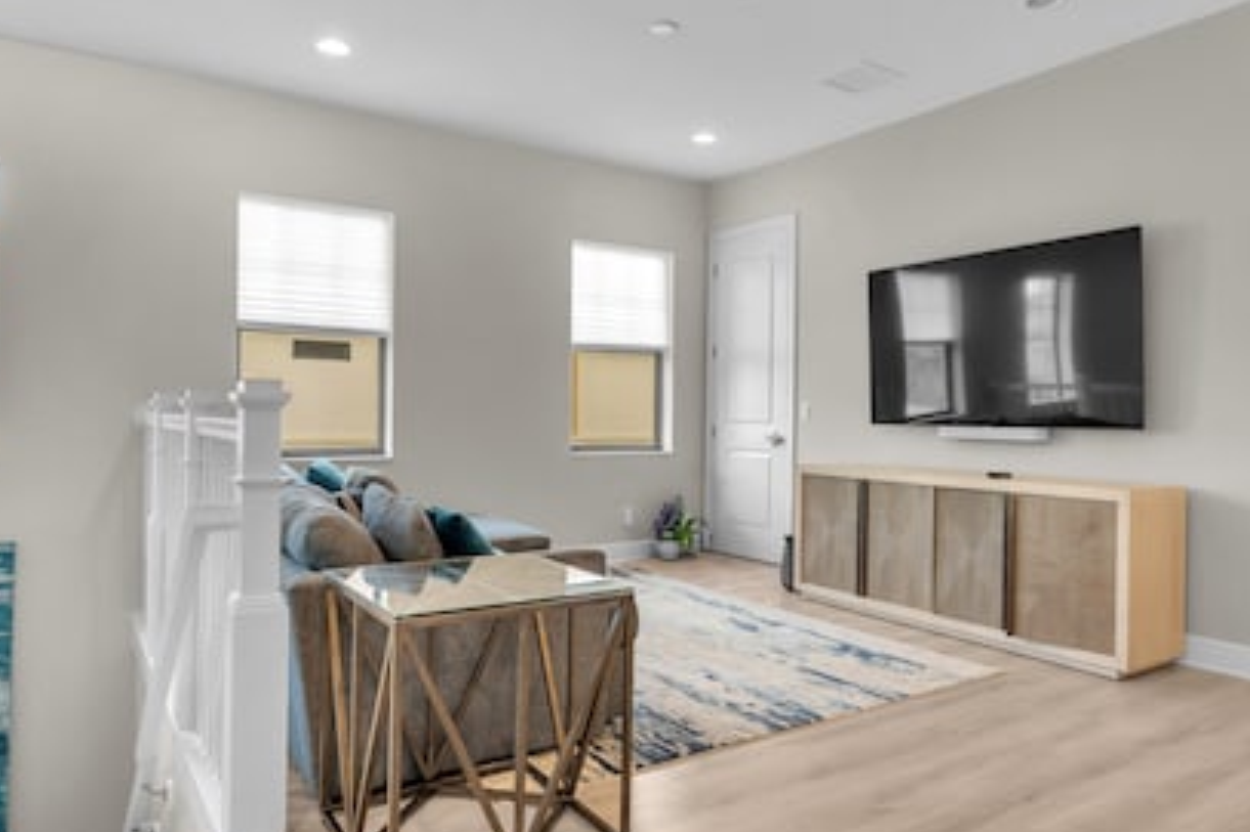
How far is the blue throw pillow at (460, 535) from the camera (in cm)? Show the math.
Opposite edges: (426, 509), (493, 553)
Actual span ≈ 26.1 cm
Span in the image = √((493 − 426)² + (553 − 509)²) = 80 px
Focal length ≈ 870 px
Depth = focal length × actual span ÷ span in the image = 870 × 26.1 ÷ 80 = 283.8 cm
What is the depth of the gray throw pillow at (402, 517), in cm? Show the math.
Opposite edges: (366, 485), (442, 557)
Actual span ≈ 32.6 cm
Span in the image = √((442 − 366)² + (557 − 485)²) = 105 px
Depth = focal length × actual span ÷ span in the image = 870 × 32.6 ÷ 105 = 270.1 cm
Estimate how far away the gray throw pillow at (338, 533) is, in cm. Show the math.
Opposite edges: (282, 553), (382, 554)
Actual span ≈ 29.0 cm
Span in the image = √((382 − 282)² + (554 − 553)²) = 100 px
Depth = focal length × actual span ÷ span in the image = 870 × 29.0 ÷ 100 = 252.3 cm
